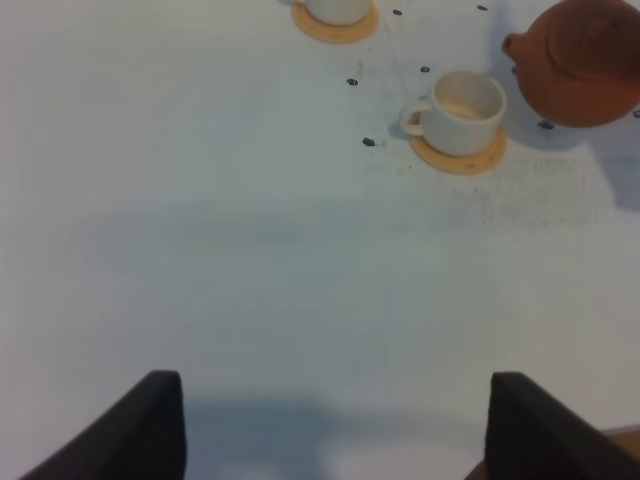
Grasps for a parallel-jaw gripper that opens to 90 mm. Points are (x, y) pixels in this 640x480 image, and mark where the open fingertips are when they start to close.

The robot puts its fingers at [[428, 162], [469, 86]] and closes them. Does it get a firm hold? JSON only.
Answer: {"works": true}

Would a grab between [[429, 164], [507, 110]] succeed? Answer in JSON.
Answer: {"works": true}

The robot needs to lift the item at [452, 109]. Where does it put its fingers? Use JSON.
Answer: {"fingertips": [[400, 110], [507, 147]]}

